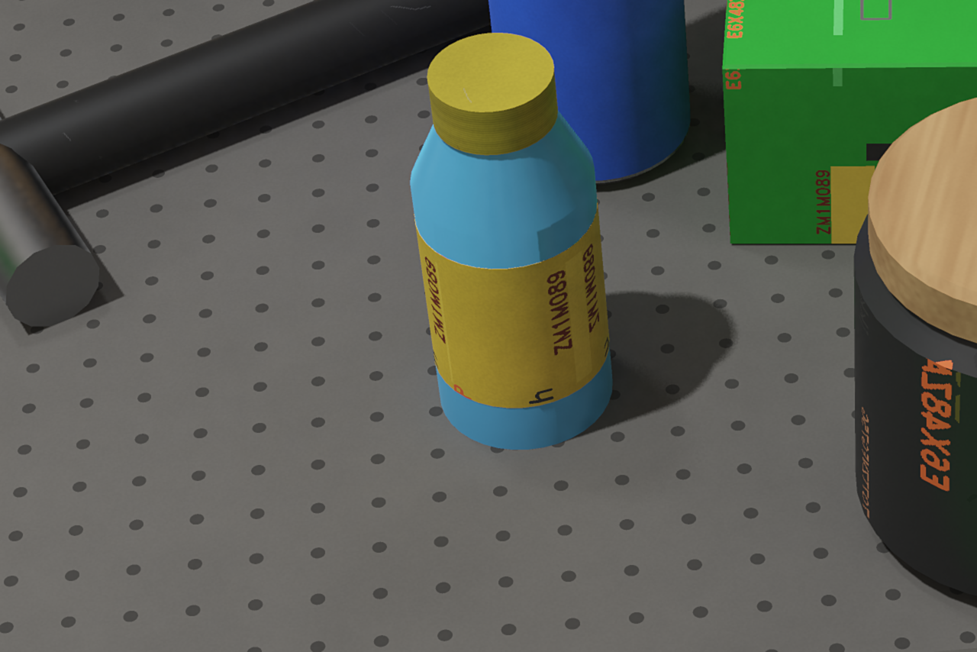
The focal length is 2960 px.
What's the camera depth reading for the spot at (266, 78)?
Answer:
84.3cm.
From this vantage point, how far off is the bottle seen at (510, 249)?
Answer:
70.5cm.
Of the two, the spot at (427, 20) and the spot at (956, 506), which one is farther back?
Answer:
The spot at (427, 20).
